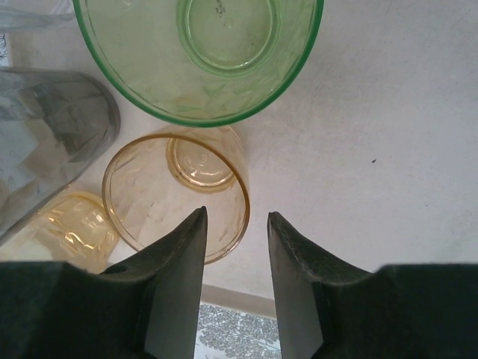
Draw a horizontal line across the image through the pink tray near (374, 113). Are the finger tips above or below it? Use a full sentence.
The finger tips appear below the pink tray near (374, 113) in the image.
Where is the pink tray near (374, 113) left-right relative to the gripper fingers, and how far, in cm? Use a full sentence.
Relative to the jaws, the side-to-side position of the pink tray near (374, 113) is 8.8 cm right.
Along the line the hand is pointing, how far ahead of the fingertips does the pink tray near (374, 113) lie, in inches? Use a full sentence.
Only counting the approach direction, the pink tray near (374, 113) is forward of the fingertip plane by 2.9 in.
